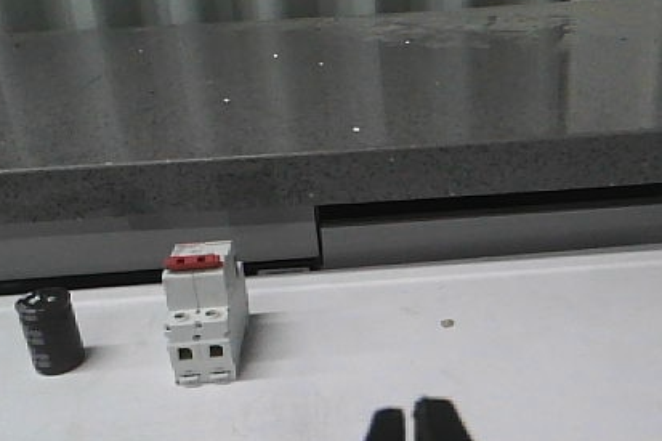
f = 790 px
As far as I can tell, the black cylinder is 47 centimeters from the camera.
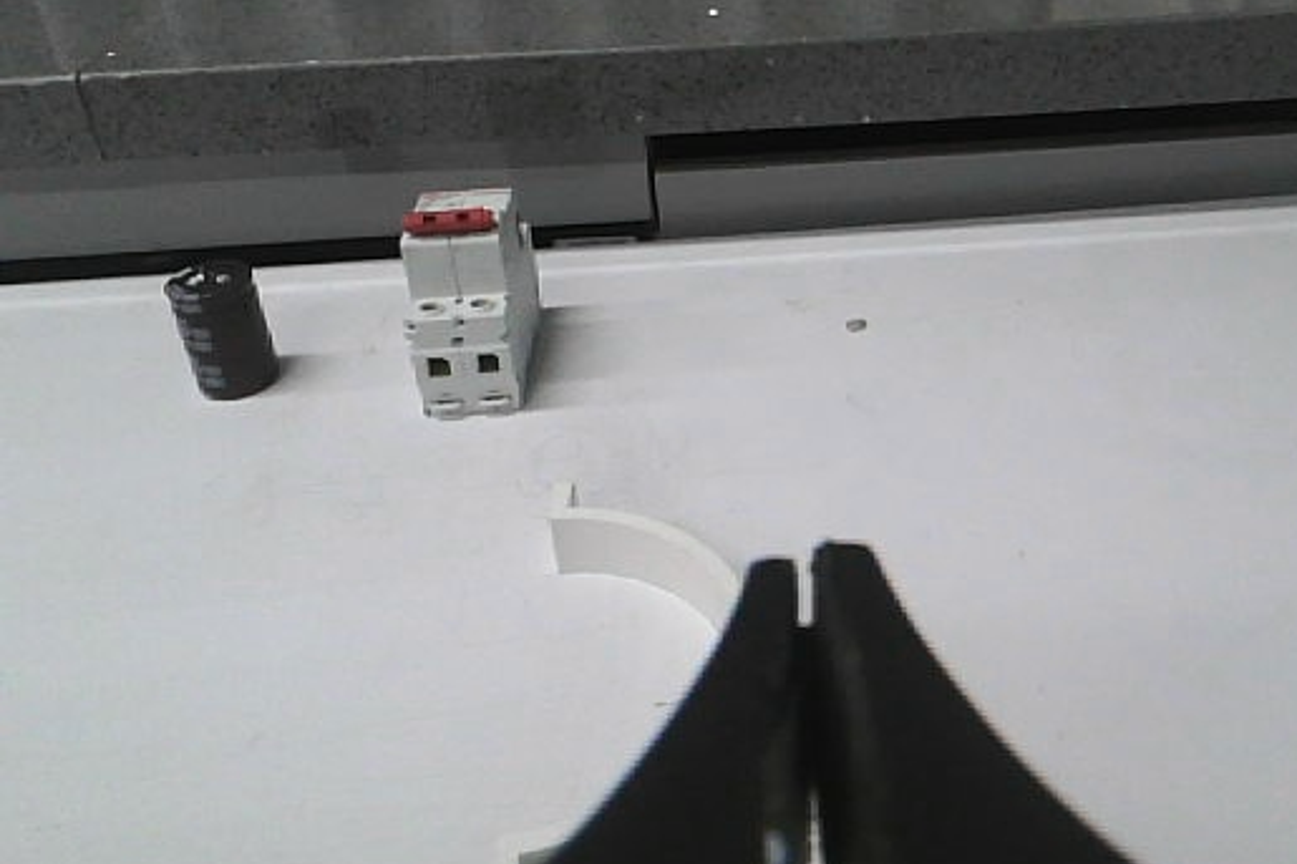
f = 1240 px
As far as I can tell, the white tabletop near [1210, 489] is 41 centimeters from the camera.
